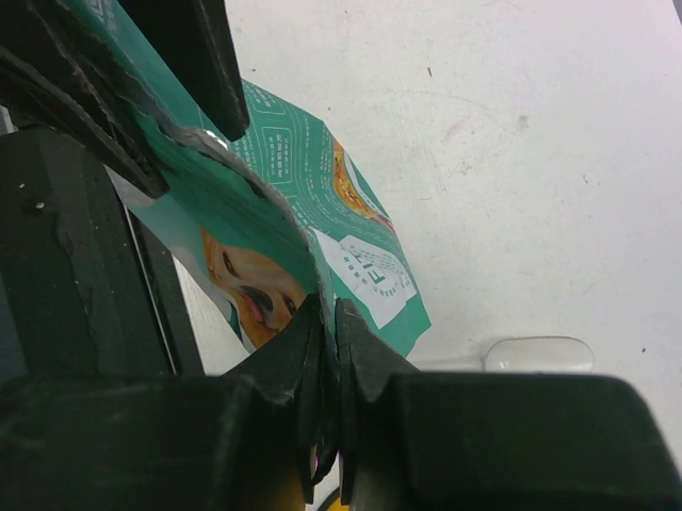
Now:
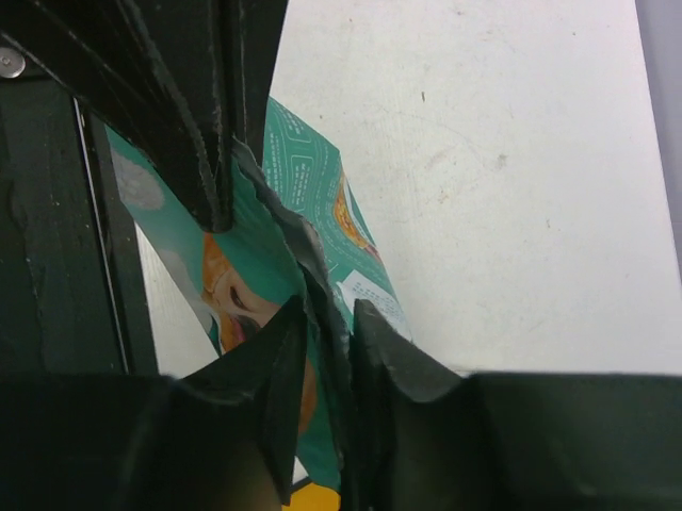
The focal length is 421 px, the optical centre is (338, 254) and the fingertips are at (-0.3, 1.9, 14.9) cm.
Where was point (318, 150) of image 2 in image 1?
[295, 122]
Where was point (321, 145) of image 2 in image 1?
[299, 117]
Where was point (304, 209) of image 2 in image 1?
[291, 181]
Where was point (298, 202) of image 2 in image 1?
[282, 175]
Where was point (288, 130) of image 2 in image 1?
[255, 103]
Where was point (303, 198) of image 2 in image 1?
[286, 170]
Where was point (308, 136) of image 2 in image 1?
[281, 108]
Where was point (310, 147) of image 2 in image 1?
[285, 119]
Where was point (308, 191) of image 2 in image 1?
[292, 163]
